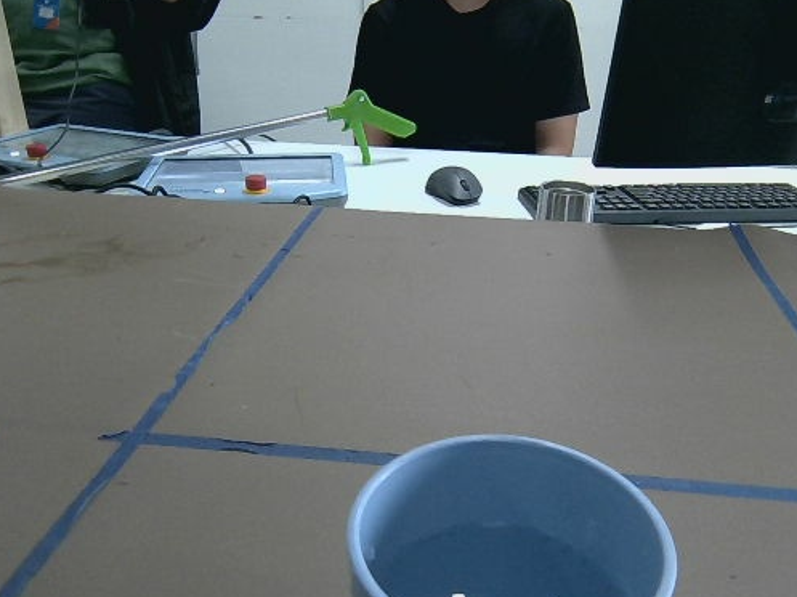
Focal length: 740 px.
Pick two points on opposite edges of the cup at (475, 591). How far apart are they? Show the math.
True size ≈ 7.0 cm
Edge pixels: (353, 591), (672, 591)
Apparent size = 672 - 353 = 319 px
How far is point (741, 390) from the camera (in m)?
0.450
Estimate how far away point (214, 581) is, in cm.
30.3
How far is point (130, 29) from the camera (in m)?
1.635
